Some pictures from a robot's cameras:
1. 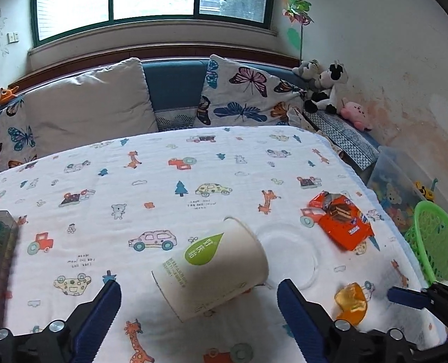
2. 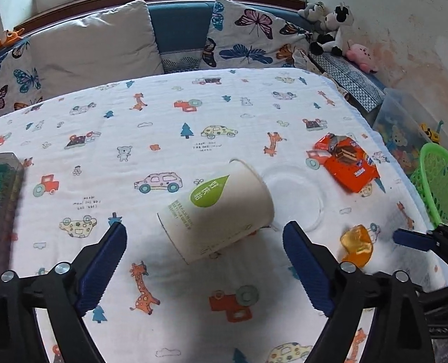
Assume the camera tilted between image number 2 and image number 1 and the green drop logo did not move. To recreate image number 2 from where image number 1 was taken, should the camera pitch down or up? down
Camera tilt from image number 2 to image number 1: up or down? up
